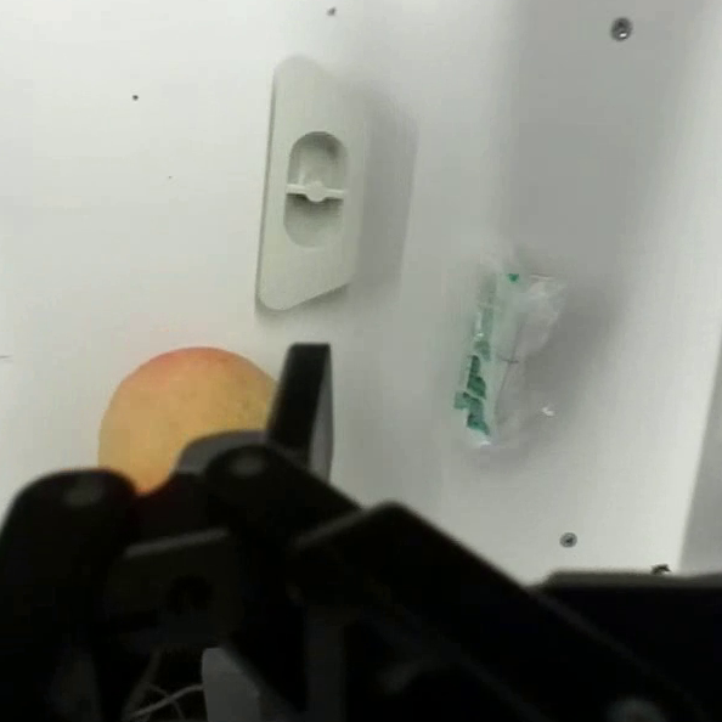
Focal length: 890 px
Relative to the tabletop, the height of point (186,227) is 0.000 m.
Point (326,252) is 0.016 m above the tabletop.
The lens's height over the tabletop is 0.336 m.
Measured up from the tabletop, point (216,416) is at 0.059 m.
